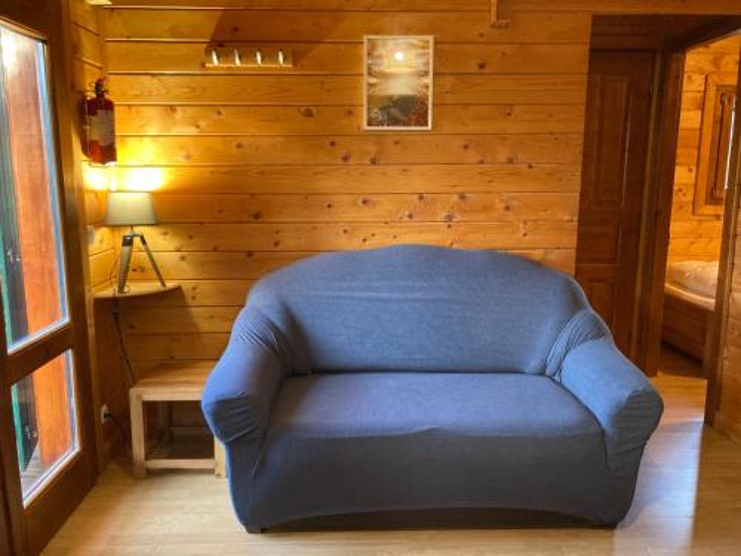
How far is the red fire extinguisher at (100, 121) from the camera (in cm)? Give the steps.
Opposite edges: (97, 79), (101, 165)
True size ≈ 37.7 cm
Apparent size = √((101 − 97)² + (165 − 79)²) = 86 px
Focal length ≈ 600 px
Distance from the camera = focal length × true size / apparent size = 600 × 37.7 / 86 = 263.0 cm
